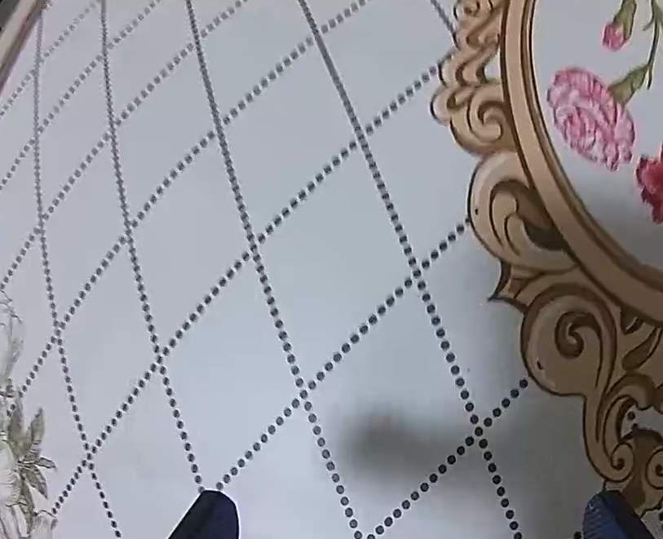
The straight-line distance between the surface at (287, 405) and the surface at (655, 45) is 0.237 m.
Taking depth into account, the surface at (329, 6) and the surface at (625, 63) are 0.144 m apart.
By my estimate, the surface at (329, 6) is 0.232 m from the camera.
The camera is separated from the surface at (287, 405) by 0.192 m.
Along the optical axis, the surface at (55, 228) is offset behind the surface at (299, 286) by 0.043 m.
A string stretched from the surface at (299, 286) to the surface at (189, 218) would measure 0.063 m.
The estimated depth of the surface at (655, 45) from the camera is 0.189 m.
